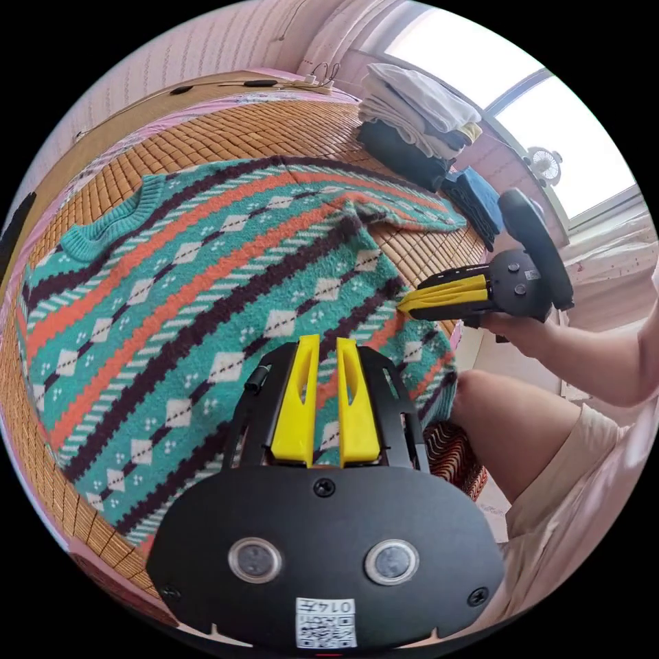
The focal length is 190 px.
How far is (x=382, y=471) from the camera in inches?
1.97

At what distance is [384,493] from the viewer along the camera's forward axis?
44 mm

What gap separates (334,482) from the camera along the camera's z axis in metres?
0.047
